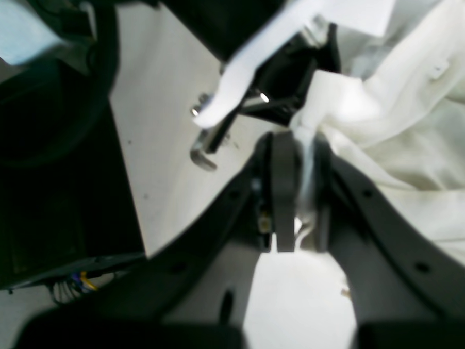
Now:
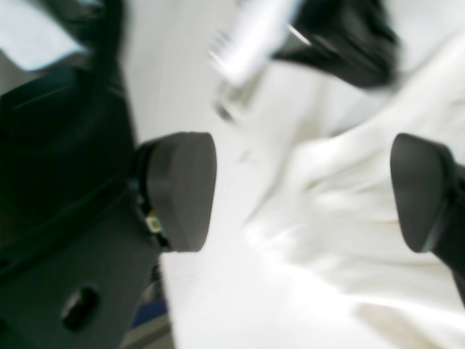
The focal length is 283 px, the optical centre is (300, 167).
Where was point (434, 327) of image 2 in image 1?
hidden
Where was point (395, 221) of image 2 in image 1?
hidden
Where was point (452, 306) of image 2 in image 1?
hidden
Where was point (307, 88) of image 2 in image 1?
hidden
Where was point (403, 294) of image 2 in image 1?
hidden
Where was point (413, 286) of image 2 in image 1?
hidden
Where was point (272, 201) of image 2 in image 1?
hidden
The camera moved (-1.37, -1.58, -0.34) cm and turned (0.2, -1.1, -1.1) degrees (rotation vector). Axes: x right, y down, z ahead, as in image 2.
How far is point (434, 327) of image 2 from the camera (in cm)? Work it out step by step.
Match in image 1: hidden, so can't triangulate
Depth by eye ≈ 21.6 cm
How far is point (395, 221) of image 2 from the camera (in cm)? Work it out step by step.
Match in image 1: hidden, so can't triangulate
Depth by eye ≈ 23.6 cm
